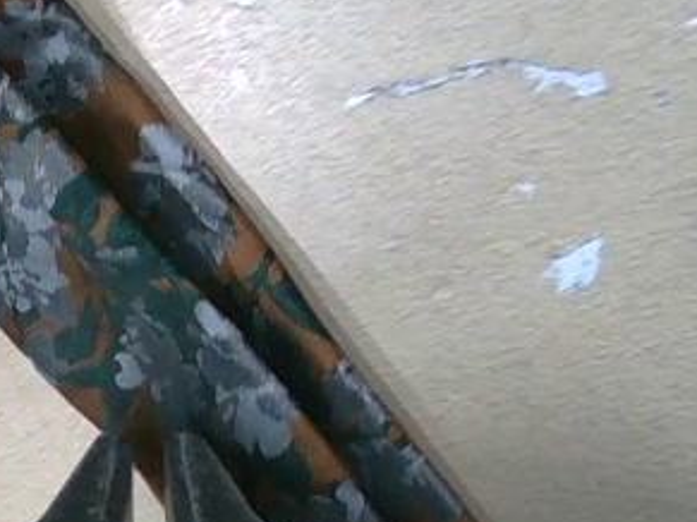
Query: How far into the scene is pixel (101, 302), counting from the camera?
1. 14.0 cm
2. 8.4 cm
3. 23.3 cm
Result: 1
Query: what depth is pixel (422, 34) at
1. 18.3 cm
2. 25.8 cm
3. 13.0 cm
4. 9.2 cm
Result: 3
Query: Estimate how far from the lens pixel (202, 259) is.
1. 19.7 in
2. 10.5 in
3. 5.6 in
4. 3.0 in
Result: 3
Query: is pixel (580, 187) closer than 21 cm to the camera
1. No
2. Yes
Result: 2
